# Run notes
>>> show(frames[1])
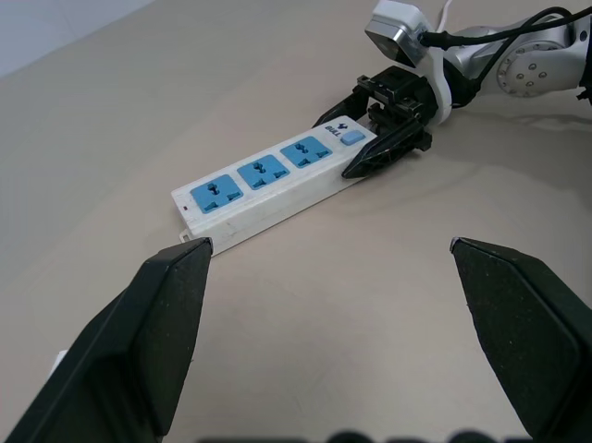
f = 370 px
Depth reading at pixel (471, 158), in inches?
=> about 13.1 inches
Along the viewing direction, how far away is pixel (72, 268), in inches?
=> about 11.7 inches
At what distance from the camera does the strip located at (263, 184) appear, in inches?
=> about 11.6 inches
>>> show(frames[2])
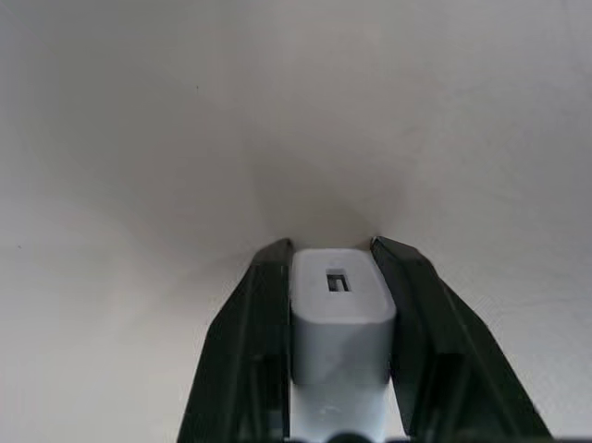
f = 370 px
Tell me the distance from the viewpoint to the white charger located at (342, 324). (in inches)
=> about 2.8 inches
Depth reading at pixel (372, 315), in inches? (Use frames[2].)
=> about 2.8 inches
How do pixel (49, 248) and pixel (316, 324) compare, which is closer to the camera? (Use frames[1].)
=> pixel (316, 324)
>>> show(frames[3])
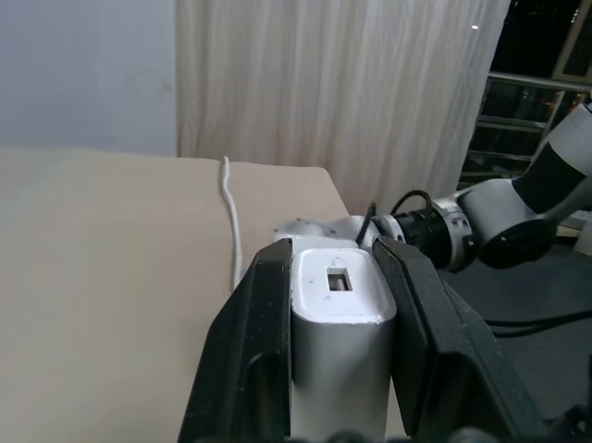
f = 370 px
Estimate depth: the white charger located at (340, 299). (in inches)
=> about 3.0 inches
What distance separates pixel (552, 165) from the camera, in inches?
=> about 11.3 inches
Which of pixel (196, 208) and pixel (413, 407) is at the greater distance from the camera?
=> pixel (196, 208)
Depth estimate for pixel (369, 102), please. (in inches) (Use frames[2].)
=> about 3.5 inches
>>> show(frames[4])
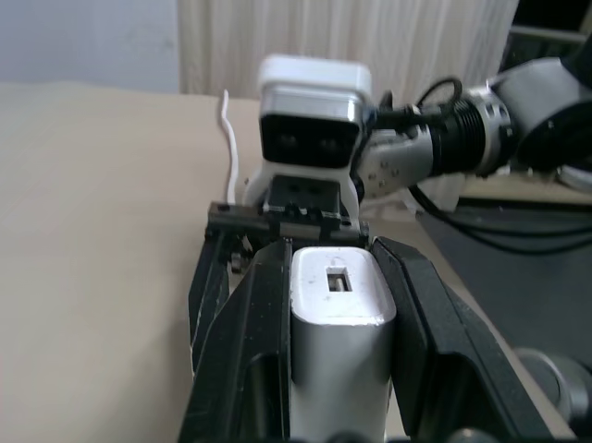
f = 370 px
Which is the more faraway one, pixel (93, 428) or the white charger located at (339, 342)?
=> pixel (93, 428)
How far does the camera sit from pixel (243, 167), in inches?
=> about 14.8 inches
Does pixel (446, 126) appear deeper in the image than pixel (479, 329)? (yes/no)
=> yes
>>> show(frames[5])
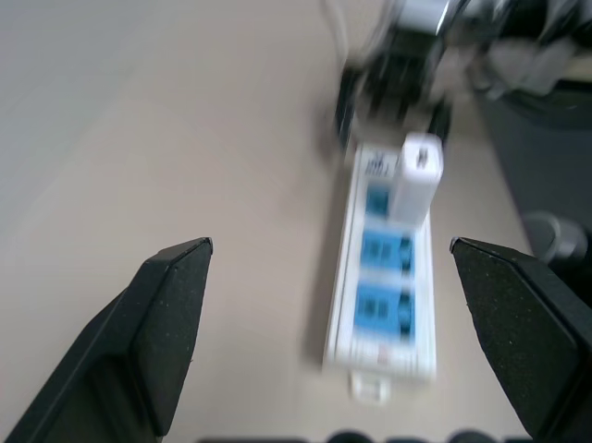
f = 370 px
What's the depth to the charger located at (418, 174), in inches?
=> about 8.2 inches
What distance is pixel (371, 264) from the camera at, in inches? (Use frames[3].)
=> about 3.5 inches
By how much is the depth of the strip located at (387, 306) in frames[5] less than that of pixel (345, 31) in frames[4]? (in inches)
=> 47.5 inches
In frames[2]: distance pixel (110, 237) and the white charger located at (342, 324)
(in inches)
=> about 2.9 inches
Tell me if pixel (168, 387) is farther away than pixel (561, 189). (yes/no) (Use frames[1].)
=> no
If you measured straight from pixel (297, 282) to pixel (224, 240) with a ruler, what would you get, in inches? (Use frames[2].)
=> about 1.2 inches
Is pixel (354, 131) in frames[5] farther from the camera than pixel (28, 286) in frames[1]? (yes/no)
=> yes
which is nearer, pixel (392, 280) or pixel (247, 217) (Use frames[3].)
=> pixel (392, 280)
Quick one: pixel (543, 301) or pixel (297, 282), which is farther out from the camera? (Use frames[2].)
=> pixel (543, 301)
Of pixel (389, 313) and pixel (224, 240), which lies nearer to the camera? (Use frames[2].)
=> pixel (389, 313)
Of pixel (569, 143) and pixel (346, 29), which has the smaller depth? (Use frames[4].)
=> pixel (569, 143)
